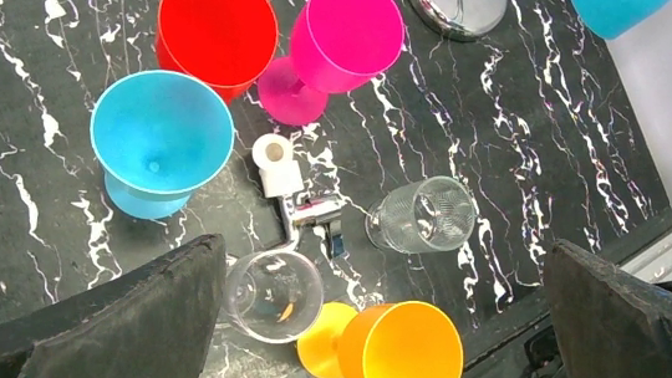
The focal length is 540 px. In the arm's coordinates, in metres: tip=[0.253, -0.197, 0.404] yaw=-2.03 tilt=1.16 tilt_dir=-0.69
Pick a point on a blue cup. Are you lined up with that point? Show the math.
Blue cup: at (161, 123)
Going straight down, the gripper lands at: (187, 288)
Error right in the picture ≈ -0.043 m
Error up in the picture ≈ 0.116 m
Picture right, in the arm's axes = (cos(yaw), sin(yaw)) = (cos(-2.03), sin(-2.03)) = (-0.443, -0.896)
Picture up, in the arm's axes = (-sin(yaw), cos(yaw)) = (0.896, -0.443)
Move = error right × picture right + error up × picture up = -0.043 × (-0.443, -0.896) + 0.116 × (0.896, -0.443) = (0.123, -0.013) m
New position = tip + move = (0.253, -0.197) + (0.123, -0.013) = (0.376, -0.210) m
Distance to move = √(0.123² + (-0.013)²) = 0.124 m
Lined up (within 0.02 m)? 0.124 ≥ 0.02, so no
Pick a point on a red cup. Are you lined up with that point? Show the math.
Red cup: at (219, 35)
Going straight down, the gripper lands at: (187, 288)
Error right in the picture ≈ -0.008 m (measured parallel to the ground, though from here the point appears right of the landing spot)
Error up in the picture ≈ 0.191 m
Picture right, in the arm's axes = (cos(yaw), sin(yaw)) = (cos(-2.03), sin(-2.03)) = (-0.443, -0.896)
Picture up, in the arm's axes = (-sin(yaw), cos(yaw)) = (0.896, -0.443)
Move = error right × picture right + error up × picture up = -0.008 × (-0.443, -0.896) + 0.191 × (0.896, -0.443) = (0.175, -0.077) m
New position = tip + move = (0.253, -0.197) + (0.175, -0.077) = (0.428, -0.274) m
Distance to move = √(0.175² + (-0.077)²) = 0.191 m
Lined up (within 0.02 m)? 0.191 ≥ 0.02, so no
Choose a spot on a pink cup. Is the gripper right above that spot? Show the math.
Pink cup: at (347, 35)
Going straight down, the gripper lands at: (187, 288)
Error right in the picture ≈ 0.100 m
Error up in the picture ≈ 0.219 m
Picture right, in the arm's axes = (cos(yaw), sin(yaw)) = (cos(-2.03), sin(-2.03)) = (-0.443, -0.896)
Picture up, in the arm's axes = (-sin(yaw), cos(yaw)) = (0.896, -0.443)
Move = error right × picture right + error up × picture up = 0.100 × (-0.443, -0.896) + 0.219 × (0.896, -0.443) = (0.152, -0.187) m
New position = tip + move = (0.253, -0.197) + (0.152, -0.187) = (0.405, -0.384) m
Distance to move = √(0.152² + (-0.187)²) = 0.241 m
Lined up (within 0.02 m)? 0.241 ≥ 0.02, so no
